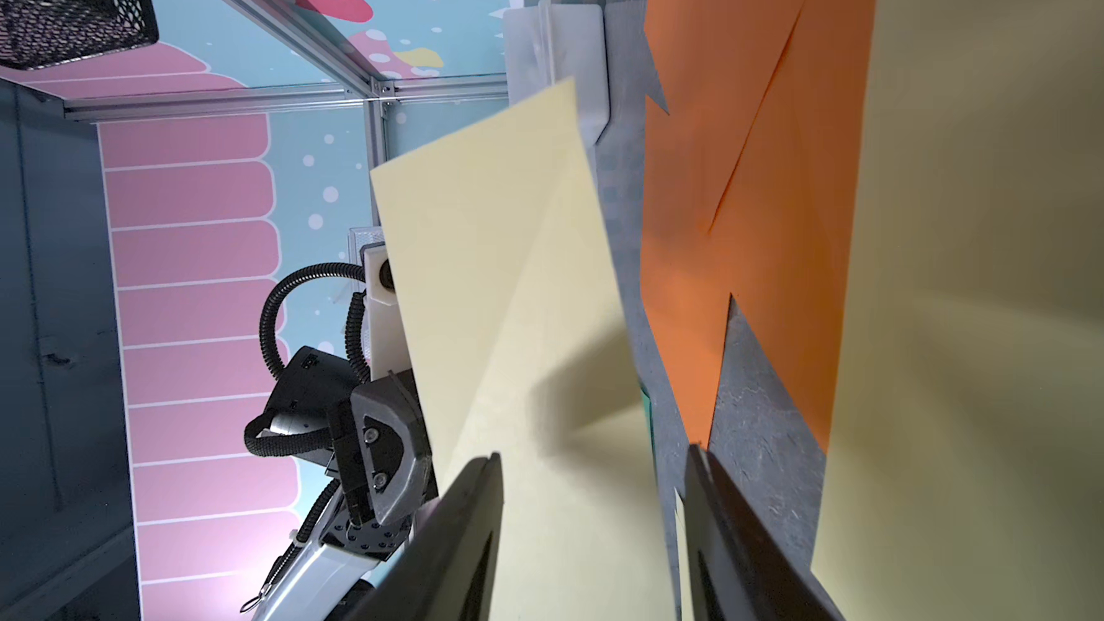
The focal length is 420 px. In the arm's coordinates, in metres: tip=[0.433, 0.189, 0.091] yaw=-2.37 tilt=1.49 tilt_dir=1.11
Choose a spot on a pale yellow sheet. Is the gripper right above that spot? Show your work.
Pale yellow sheet: at (1007, 512)
Spot straight below the gripper: (914, 461)
Gap right in the image ≈ 0.014 m
Gap up in the image ≈ 0.016 m (measured parallel to the ground, though from here the point appears below the landing spot)
Image right, in the arm's axes = (cos(yaw), sin(yaw)) = (cos(-2.37), sin(-2.37)) = (-0.717, -0.697)
Image up, in the arm's axes = (-sin(yaw), cos(yaw)) = (0.697, -0.717)
Move = gap right × image right + gap up × image up = 0.014 × (-0.717, -0.697) + 0.016 × (0.697, -0.717) = (0.001, -0.021) m
New position = tip + move = (0.433, 0.189) + (0.001, -0.021) = (0.434, 0.168) m
Distance to move = √(0.001² + (-0.021)²) = 0.021 m
Lined up (within 0.02 m)? 0.021 ≥ 0.02, so no
